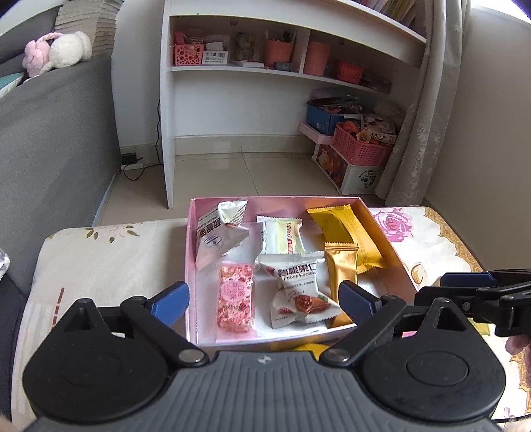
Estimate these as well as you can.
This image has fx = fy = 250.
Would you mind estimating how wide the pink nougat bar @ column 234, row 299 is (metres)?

0.033 m.

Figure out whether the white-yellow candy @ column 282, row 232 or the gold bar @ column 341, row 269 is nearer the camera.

The gold bar.

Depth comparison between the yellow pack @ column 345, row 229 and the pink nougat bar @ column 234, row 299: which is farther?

The yellow pack.

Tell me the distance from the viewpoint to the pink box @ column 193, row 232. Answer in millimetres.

292 mm.

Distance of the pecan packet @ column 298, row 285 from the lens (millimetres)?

236 mm.

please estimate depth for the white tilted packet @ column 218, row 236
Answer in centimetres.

27.3 cm.

